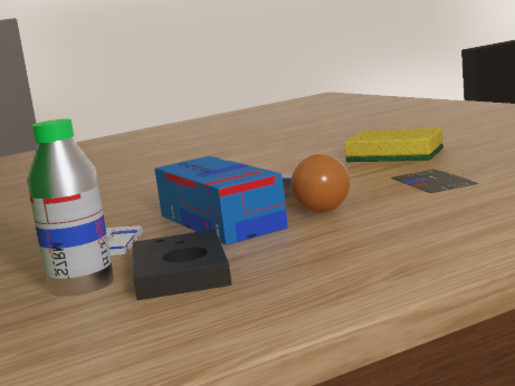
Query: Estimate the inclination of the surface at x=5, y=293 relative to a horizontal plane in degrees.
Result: 0
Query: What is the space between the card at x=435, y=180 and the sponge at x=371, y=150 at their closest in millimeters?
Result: 48
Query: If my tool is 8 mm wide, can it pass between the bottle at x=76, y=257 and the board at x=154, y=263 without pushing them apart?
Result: Yes
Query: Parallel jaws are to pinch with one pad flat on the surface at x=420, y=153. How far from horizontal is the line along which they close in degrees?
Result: 1
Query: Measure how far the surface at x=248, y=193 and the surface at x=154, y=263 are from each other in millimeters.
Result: 126
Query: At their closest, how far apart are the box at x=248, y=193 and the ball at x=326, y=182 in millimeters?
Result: 25
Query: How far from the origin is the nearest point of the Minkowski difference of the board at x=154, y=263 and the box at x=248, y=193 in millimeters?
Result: 9
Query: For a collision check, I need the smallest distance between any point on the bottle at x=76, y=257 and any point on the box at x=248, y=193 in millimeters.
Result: 104
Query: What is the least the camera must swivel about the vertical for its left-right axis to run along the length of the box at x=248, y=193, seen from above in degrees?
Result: 60
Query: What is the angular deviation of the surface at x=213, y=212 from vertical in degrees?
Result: 0
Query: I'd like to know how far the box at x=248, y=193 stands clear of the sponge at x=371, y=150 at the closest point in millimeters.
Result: 200
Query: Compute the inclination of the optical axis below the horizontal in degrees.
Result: 14
